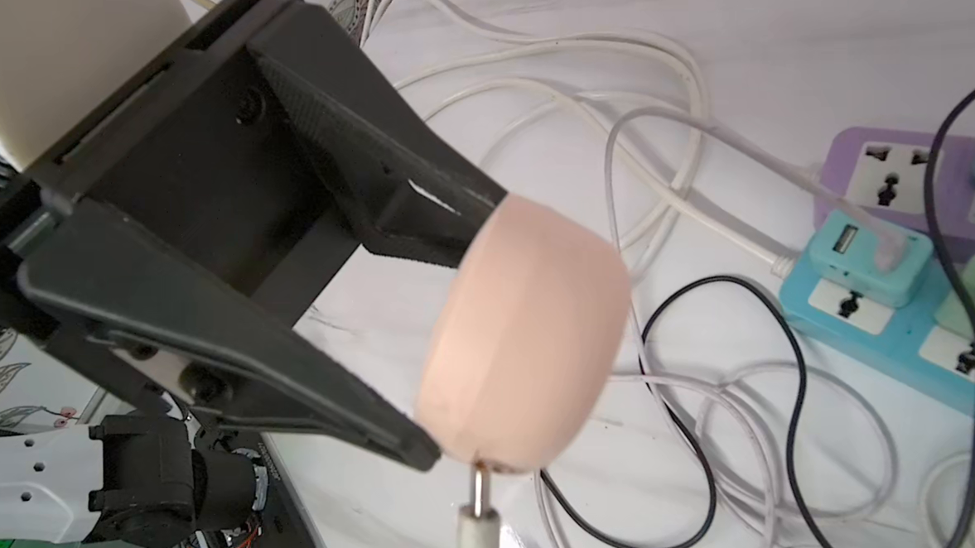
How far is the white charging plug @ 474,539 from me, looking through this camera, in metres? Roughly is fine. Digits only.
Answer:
0.08
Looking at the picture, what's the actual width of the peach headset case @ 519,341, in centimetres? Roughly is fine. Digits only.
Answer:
3
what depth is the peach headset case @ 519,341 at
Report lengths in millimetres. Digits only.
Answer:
83
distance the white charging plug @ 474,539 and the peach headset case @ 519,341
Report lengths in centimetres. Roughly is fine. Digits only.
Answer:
3
